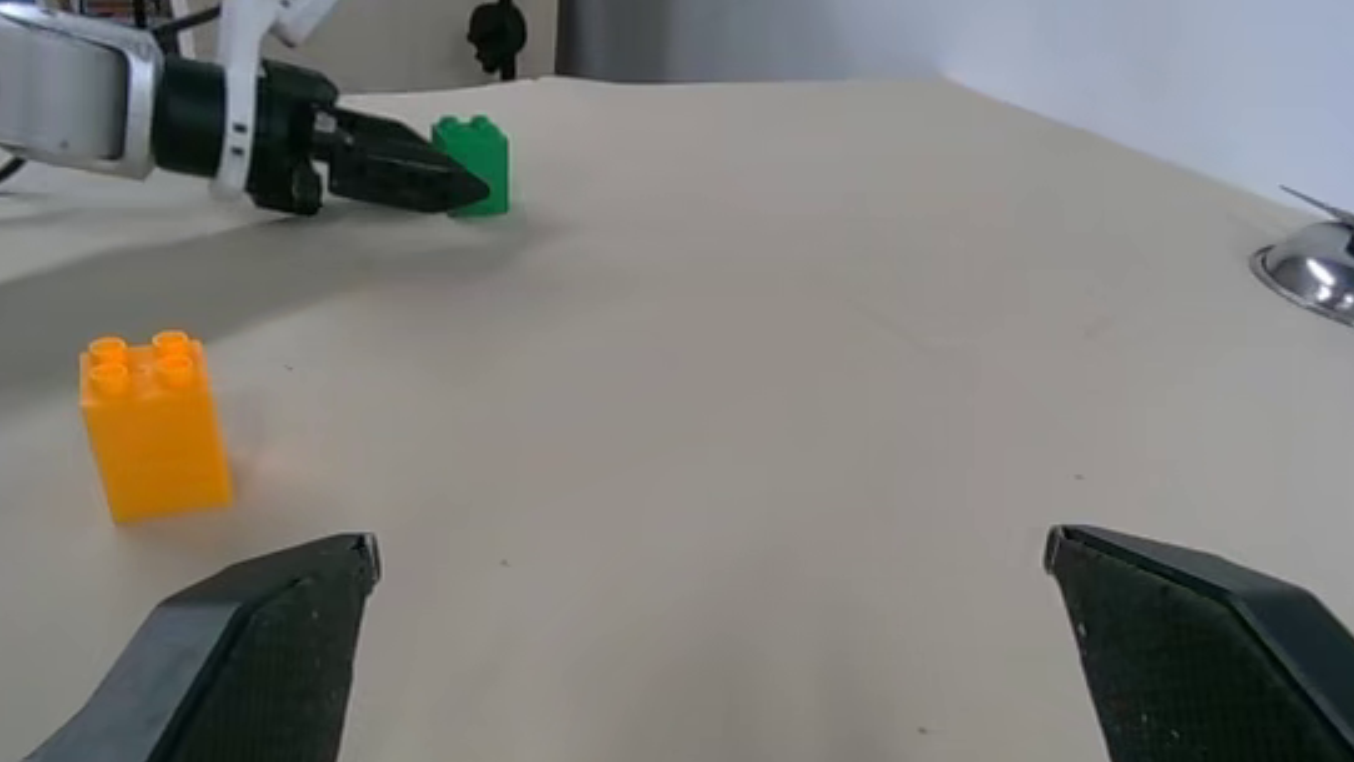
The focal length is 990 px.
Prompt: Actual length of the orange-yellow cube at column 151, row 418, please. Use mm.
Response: 46

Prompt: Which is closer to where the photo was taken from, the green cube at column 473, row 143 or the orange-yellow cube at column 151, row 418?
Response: orange-yellow cube

